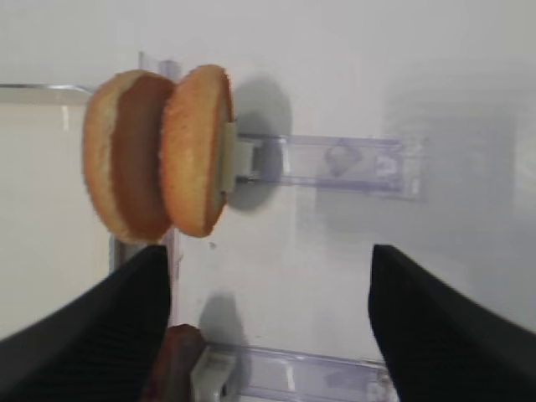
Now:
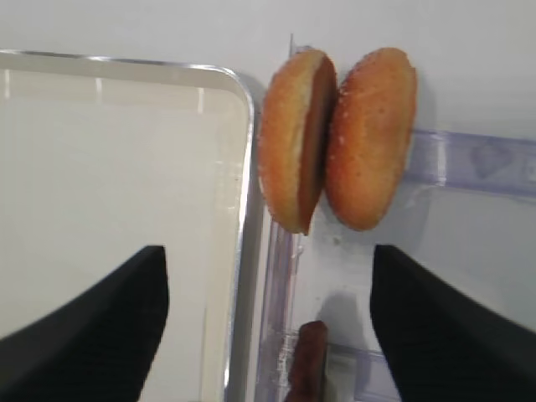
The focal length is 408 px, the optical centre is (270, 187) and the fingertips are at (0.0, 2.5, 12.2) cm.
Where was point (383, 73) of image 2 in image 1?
[190, 91]
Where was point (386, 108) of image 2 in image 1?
[188, 124]
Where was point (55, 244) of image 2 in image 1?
out of view
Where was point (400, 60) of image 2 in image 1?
[210, 78]
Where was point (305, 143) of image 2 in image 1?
[115, 161]
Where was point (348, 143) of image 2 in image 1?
[163, 158]
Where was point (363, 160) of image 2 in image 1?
[174, 174]
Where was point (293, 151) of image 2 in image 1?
[101, 170]
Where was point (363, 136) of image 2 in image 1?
[171, 152]
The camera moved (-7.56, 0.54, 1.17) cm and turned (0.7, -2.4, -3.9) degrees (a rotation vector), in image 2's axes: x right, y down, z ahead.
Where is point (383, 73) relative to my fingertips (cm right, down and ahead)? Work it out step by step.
Same point in image 1: (190, 91)
Lens distortion: small
Without the rotation = (190, 91) rotated by (-0.7, 2.4, 3.9) degrees = (214, 92)
Parallax in x = 214 − 383 = -169 px
Pixels from centre = 214 − 270 = -56 px
Depth = (focal length × move right − pixels from centre × move ahead) ÷ parallax = (408 × (-7.56) − (-56) × 1.17) ÷ (-169) = (-3084.48 − (-65.52)) ÷ (-169) = -3018.96 ÷ (-169) = 17.9 cm
Right of the camera = (x − centre x) × depth ÷ focal length = (383 − 270) × 17.9 ÷ 408 = 5.0 cm
Down from the camera = (y − centre y) × depth ÷ focal length = (73 − 187) × 17.9 ÷ 408 = -5.0 cm
Offset = (right, down, depth) − fingertips = (5.0, -5.0, 17.9) − (0.0, 2.5, 12.2) = (5.0, -7.5, 5.7) cm
If I closed now, would that point be between the fingertips? no
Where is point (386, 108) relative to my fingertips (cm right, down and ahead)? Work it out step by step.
Same point in image 1: (188, 124)
Lens distortion: small
Without the rotation = (188, 124) rotated by (-0.7, 2.4, 3.9) degrees = (210, 125)
Parallax in x = 210 − 386 = -176 px
Pixels from centre = 210 − 270 = -60 px
Depth = (focal length × move right − pixels from centre × move ahead) ÷ parallax = (408 × (-7.56) − (-60) × 1.17) ÷ (-176) = (-3084.48 − (-70.2)) ÷ (-176) = -3014.28 ÷ (-176) = 17.1 cm
Right of the camera = (x − centre x) × depth ÷ focal length = (386 − 270) × 17.1 ÷ 408 = 4.9 cm
Down from the camera = (y − centre y) × depth ÷ focal length = (108 − 187) × 17.1 ÷ 408 = -3.3 cm
Offset = (right, down, depth) − fingertips = (4.9, -3.3, 17.1) − (0.0, 2.5, 12.2) = (4.9, -5.8, 4.9) cm
If I closed now, would that point be between the fingertips? no
